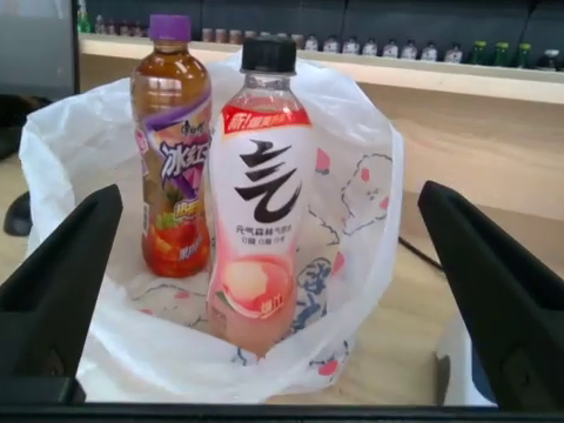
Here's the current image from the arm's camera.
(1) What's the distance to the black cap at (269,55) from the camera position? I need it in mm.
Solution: Approx. 211 millimetres
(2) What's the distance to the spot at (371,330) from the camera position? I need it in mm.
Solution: Approx. 331 millimetres
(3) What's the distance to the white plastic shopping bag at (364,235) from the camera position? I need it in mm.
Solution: Approx. 287 millimetres
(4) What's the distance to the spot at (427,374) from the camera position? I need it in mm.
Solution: Approx. 300 millimetres
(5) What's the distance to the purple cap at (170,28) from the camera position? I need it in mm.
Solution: Approx. 279 millimetres
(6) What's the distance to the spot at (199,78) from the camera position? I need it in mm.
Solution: Approx. 292 millimetres
